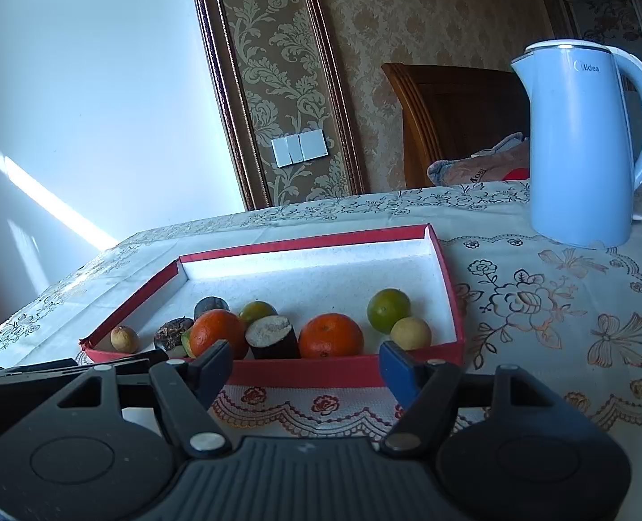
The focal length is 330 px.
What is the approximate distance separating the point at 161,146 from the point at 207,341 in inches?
34.12

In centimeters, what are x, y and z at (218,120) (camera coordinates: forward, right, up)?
(90.7, -30.3, 42.1)

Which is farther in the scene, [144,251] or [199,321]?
[144,251]

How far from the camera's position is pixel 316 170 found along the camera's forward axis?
1.054 m

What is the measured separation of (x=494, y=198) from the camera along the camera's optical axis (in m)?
0.487

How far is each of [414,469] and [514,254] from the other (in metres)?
0.326

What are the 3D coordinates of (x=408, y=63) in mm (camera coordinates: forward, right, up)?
(1168, 369, 810)

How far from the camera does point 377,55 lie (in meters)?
1.098

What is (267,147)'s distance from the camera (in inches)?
37.80

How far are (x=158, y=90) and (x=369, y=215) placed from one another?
767 millimetres

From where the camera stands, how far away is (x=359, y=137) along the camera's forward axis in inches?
45.07

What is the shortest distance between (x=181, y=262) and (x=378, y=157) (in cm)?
96.8

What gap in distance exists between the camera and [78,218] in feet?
2.683

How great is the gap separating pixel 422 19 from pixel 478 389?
1.591 m

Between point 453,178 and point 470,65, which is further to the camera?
point 470,65

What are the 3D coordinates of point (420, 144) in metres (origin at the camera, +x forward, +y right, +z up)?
(1.128, 0.365, 0.423)

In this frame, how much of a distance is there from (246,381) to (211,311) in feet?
0.180

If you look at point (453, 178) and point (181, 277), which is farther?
point (453, 178)

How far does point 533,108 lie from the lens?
307mm

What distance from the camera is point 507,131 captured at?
4.438 ft

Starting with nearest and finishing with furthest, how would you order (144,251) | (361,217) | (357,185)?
(361,217) < (144,251) < (357,185)

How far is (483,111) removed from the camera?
1267 mm

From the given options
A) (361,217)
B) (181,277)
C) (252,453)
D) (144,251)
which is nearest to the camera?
(252,453)
